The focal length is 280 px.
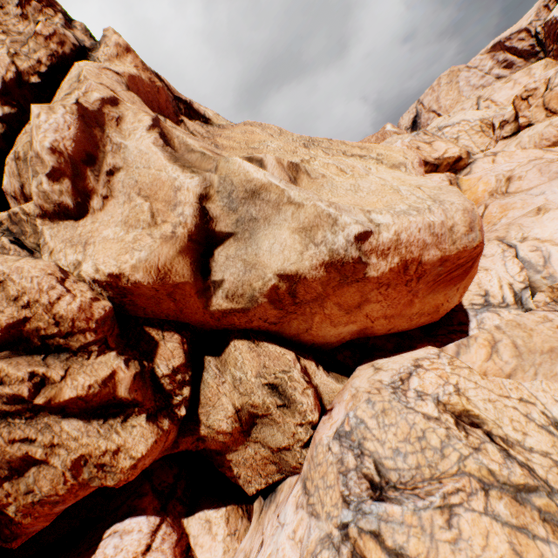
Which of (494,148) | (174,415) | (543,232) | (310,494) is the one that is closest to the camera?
(310,494)

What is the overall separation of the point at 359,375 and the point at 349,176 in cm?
584

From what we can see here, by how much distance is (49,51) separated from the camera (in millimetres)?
9891

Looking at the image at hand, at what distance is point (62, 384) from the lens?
583cm

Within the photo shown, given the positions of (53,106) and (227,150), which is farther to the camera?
(227,150)

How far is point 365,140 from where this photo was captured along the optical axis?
26438 mm

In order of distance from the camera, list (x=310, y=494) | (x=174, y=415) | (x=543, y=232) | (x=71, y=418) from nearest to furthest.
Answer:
(x=71, y=418)
(x=310, y=494)
(x=174, y=415)
(x=543, y=232)

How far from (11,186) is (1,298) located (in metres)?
4.89

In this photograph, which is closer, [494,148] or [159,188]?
[159,188]

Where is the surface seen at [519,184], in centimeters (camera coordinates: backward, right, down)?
(-1264, 1088, -429)

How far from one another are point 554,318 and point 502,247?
3.62 m

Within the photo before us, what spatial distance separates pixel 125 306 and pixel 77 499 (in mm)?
6017

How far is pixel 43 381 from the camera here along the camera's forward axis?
18.9ft

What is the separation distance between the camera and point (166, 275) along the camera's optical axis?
6.41 meters

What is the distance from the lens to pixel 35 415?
19.7 feet

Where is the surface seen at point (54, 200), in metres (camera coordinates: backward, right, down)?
(-6.41, -5.16, -1.81)

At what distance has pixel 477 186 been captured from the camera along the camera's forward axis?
14188 mm

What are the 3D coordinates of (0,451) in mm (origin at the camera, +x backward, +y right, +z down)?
(-5840, -5831, 3604)

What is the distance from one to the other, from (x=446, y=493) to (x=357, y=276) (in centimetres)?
444

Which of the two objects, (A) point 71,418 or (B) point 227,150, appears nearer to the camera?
(A) point 71,418

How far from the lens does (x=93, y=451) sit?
249 inches

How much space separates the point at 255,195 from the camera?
6.46 m

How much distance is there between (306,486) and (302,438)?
3.76 feet
